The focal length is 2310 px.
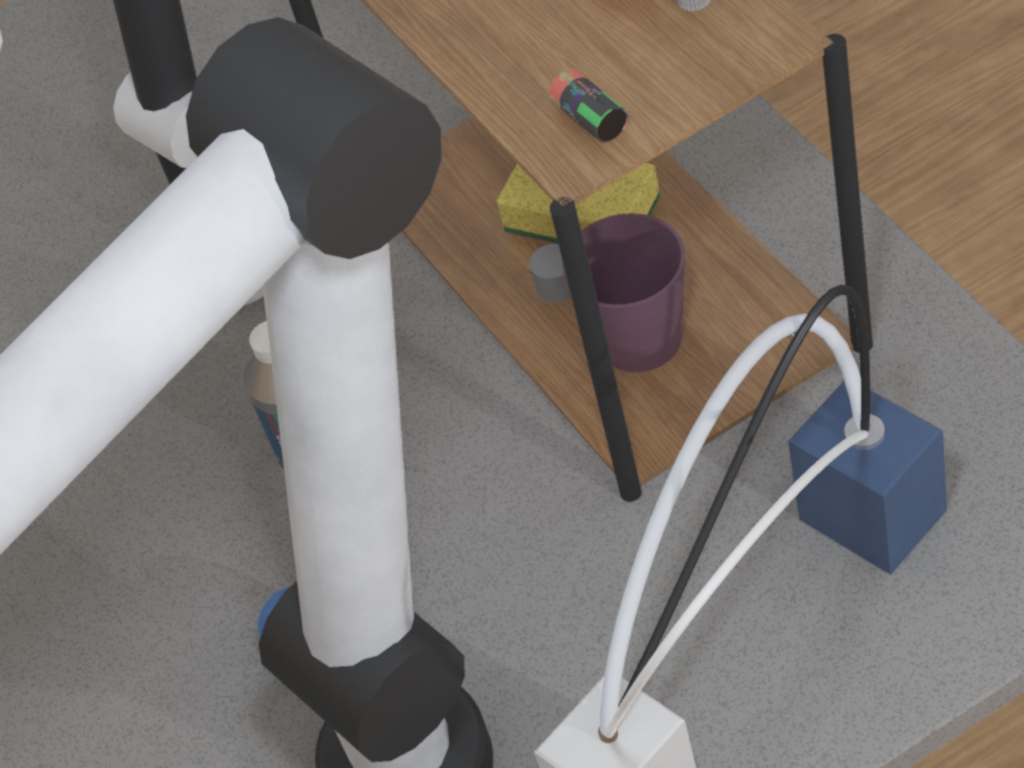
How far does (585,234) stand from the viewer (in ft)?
5.675

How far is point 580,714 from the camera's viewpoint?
1.500 m

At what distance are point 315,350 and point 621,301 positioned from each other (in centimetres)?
57.2

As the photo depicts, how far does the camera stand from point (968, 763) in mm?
2492

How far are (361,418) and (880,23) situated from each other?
206.0cm

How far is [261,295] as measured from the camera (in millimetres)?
1876

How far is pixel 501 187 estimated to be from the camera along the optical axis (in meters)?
1.902

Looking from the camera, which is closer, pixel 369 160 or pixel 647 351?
pixel 369 160

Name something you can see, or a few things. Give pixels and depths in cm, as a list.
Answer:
- battery [588,105]: 146.8 cm
- cylinder [549,274]: 179.6 cm

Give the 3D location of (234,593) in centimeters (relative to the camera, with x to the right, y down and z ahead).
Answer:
(-20.5, 15.5, 170.8)

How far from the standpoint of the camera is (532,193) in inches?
72.44

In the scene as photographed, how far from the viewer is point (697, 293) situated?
1796 mm

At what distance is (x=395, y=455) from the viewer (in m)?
1.333

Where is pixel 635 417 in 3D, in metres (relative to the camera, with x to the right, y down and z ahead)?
(0.093, 0.025, 1.734)

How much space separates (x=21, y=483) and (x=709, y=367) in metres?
0.747

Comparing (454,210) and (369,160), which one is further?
(454,210)

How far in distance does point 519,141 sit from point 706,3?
0.164m

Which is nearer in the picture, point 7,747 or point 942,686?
point 942,686
